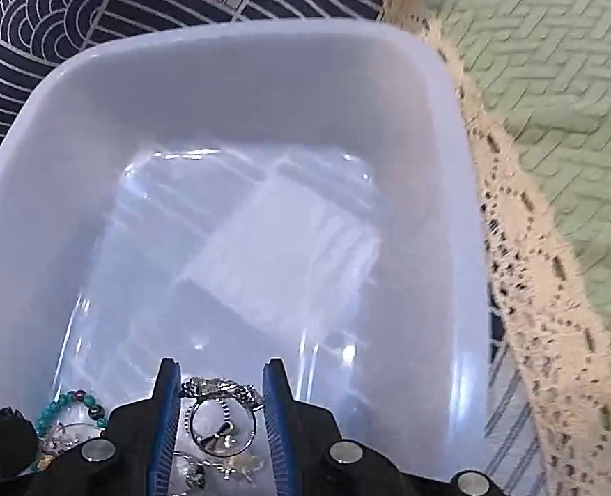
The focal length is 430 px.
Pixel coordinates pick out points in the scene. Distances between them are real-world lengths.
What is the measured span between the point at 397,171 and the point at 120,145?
159mm

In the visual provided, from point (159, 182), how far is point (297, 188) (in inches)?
3.16

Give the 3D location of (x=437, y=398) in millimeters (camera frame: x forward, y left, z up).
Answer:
(117, -40, -43)

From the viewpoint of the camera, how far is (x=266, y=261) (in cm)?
20.9

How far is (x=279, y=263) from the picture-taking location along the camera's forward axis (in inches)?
8.19

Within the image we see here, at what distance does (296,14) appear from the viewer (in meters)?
0.224

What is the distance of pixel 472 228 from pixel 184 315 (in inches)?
5.33

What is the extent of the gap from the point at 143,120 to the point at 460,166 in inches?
6.97

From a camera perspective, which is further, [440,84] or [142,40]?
[142,40]

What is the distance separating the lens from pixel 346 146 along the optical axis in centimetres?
23.0

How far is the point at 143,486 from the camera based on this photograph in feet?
0.220

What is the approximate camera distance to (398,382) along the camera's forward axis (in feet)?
0.518

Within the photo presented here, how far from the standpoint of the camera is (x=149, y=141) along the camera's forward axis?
0.790ft

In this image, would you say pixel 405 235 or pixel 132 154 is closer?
pixel 405 235

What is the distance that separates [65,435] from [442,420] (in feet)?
0.552

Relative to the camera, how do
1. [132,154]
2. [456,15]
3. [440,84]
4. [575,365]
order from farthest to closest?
[132,154]
[456,15]
[440,84]
[575,365]

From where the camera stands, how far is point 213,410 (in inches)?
6.90

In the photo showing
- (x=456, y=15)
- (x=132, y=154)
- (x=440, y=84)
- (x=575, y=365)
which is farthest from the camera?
(x=132, y=154)

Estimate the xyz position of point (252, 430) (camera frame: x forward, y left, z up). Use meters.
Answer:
(0.169, 0.020, -0.077)

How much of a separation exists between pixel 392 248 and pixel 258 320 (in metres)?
0.071

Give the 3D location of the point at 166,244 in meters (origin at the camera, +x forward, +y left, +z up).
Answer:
(0.218, 0.073, 0.002)

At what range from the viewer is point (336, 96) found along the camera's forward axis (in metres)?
0.209

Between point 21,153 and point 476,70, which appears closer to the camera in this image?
point 21,153
